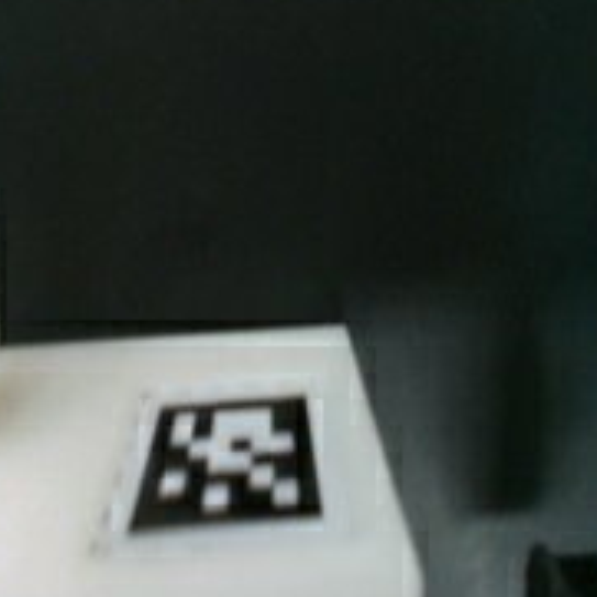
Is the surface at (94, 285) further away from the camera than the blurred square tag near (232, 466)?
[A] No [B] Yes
B
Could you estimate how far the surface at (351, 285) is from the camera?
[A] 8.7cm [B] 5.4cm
A
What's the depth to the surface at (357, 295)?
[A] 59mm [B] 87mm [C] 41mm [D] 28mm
B
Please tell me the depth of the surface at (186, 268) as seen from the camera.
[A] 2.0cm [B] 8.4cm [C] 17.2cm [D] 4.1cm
B
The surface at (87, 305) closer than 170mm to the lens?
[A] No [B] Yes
B
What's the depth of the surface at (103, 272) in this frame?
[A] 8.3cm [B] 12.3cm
A
